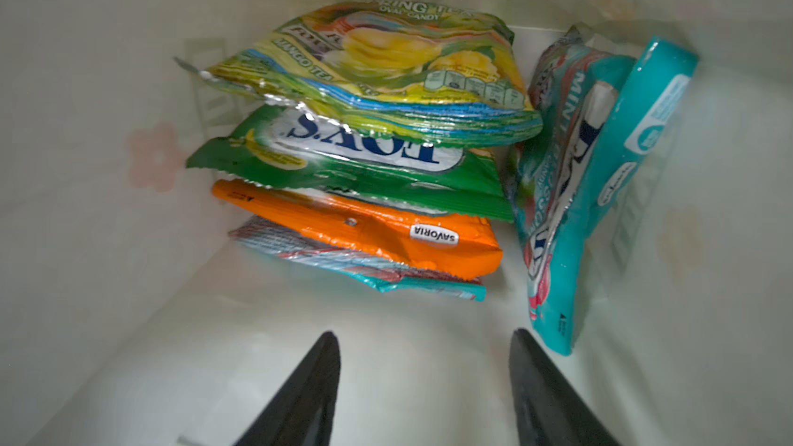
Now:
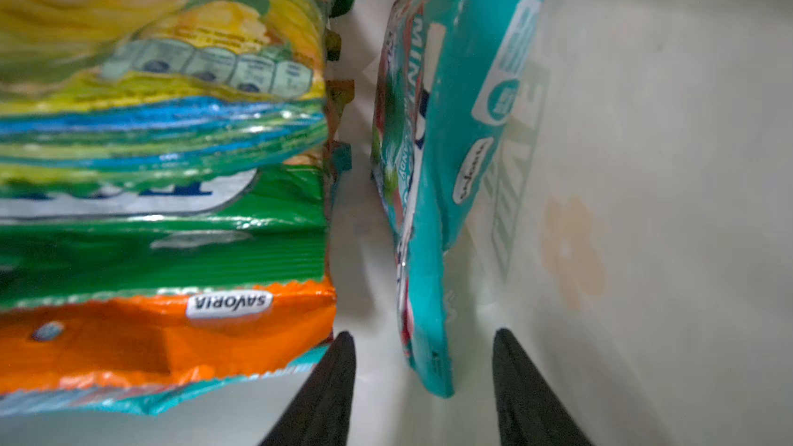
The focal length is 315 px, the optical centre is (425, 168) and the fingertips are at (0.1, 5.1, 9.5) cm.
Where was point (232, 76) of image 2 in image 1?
[485, 94]
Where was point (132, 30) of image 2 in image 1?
[420, 63]
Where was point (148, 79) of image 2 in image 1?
[453, 91]
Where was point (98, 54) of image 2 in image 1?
[406, 75]
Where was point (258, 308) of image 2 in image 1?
[450, 242]
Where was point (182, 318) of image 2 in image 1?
[408, 235]
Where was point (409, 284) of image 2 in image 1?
[551, 259]
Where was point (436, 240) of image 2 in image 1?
[581, 228]
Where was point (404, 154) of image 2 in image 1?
[544, 170]
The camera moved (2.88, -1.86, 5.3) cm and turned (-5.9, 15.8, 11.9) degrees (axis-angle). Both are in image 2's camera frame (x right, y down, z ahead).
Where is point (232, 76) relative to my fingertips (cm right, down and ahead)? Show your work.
In image 1: (485, 94)
Lens distortion: small
Without the rotation = (485, 94) rotated by (5.9, -15.8, -11.9) degrees = (378, 57)
Shift in x = 378 - 232 = 146 px
Pixels from centre = 378 - 425 = -47 px
Depth = (focal length × move right - pixels from centre × move ahead) / shift = (315 × 2.88 - (-47) × 5.3) / 146 = (907.2 - (-249.1)) / 146 = 1156.3 / 146 = 7.9 cm
Right of the camera = (x - centre x) × depth / focal length = (232 - 425) × 7.9 / 315 = -4.8 cm
Down from the camera = (y - centre y) × depth / focal length = (76 - 168) × 7.9 / 315 = -2.3 cm
Offset = (right, down, depth) - fingertips = (-4.8, -2.3, 7.9) - (0.1, 5.1, 9.5) = (-4.9, -7.4, -1.6) cm
Would closing now pinch that exact spot? no
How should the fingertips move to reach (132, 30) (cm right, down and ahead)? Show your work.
In image 1: (420, 63)
Lens distortion: small
Without the rotation = (420, 63) rotated by (5.9, -15.8, -11.9) degrees = (301, 32)
Shift in x = 301 - 132 = 169 px
Pixels from centre = 301 - 425 = -124 px
Depth = (focal length × move right - pixels from centre × move ahead) / shift = (315 × 2.88 - (-124) × 5.3) / 169 = (907.2 - (-657.2)) / 169 = 1564.4 / 169 = 9.3 cm
Right of the camera ≈ -8.7 cm
Down from the camera ≈ -3.8 cm
Offset = (right, down, depth) - fingertips = (-8.7, -3.8, 9.3) - (0.1, 5.1, 9.5) = (-8.8, -8.9, -0.2) cm
Would closing now pinch that exact spot? no
